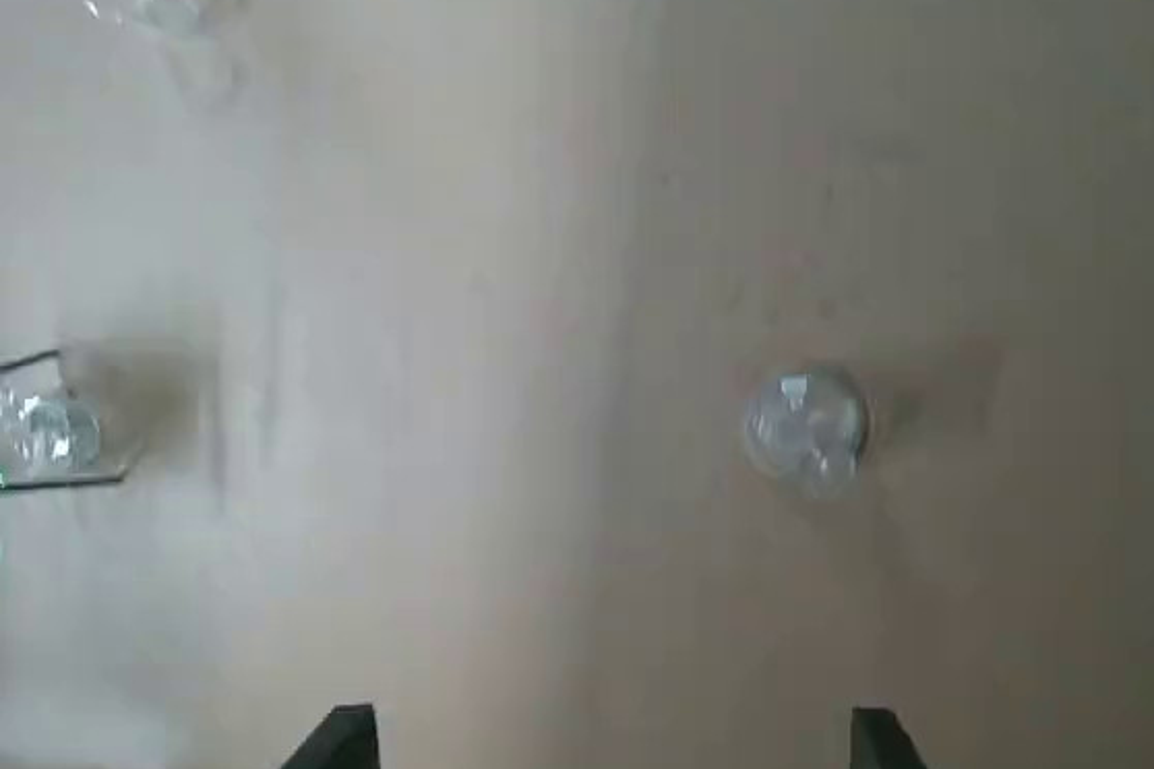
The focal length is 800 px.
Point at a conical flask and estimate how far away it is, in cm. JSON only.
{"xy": [807, 422], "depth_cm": 60.4}
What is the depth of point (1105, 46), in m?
0.550
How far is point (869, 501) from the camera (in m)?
0.610
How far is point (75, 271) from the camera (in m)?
0.624
